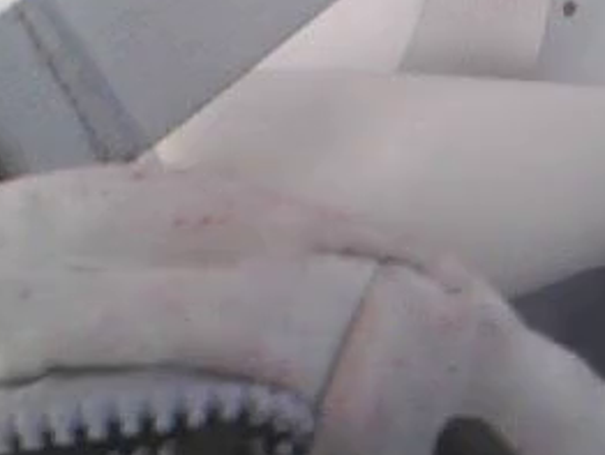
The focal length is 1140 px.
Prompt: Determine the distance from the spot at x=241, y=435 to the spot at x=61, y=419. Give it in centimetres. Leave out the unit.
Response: 2.1

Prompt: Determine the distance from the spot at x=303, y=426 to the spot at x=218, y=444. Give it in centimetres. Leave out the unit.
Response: 1.3

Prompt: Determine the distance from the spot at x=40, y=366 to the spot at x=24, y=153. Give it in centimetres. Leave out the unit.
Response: 7.4

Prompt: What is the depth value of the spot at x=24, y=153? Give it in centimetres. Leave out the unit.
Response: 19.4

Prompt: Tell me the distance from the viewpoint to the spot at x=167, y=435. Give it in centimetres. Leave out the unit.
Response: 12.2

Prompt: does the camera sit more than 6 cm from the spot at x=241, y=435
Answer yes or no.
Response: Yes.

